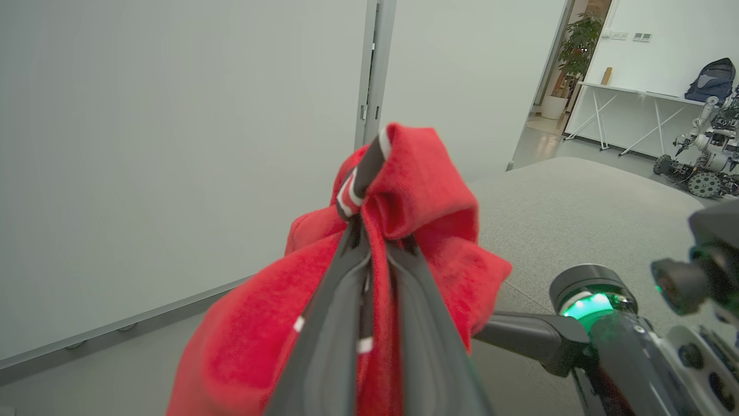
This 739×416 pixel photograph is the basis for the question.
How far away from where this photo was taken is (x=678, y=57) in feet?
8.561

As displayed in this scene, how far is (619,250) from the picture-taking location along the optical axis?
50.3 centimetres

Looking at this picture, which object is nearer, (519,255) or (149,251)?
(519,255)

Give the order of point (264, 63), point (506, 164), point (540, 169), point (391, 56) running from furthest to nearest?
point (506, 164)
point (540, 169)
point (391, 56)
point (264, 63)

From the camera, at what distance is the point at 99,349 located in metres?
0.603

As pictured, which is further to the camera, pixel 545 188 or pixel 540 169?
pixel 540 169

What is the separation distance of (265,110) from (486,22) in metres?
0.775

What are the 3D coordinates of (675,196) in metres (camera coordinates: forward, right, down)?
(0.842, 0.969, -0.074)

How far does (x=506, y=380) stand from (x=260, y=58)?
0.707 metres

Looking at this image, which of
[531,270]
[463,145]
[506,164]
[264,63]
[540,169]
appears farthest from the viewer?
[506,164]

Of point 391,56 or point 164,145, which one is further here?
point 391,56

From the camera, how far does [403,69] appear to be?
2.527ft

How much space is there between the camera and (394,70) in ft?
2.472

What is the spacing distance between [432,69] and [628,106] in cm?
362.3

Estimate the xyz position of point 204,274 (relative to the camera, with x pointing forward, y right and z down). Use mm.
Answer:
(678, -407, 134)

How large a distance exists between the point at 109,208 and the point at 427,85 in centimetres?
84.3

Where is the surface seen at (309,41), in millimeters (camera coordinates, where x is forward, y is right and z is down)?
(587, -130, -380)

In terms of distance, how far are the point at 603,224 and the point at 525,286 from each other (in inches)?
12.88

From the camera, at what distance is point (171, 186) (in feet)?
1.814

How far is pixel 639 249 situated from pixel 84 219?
1.037 meters

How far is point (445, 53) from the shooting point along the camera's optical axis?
0.837 meters

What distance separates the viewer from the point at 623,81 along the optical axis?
308.5 centimetres

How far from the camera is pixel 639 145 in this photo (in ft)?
9.982
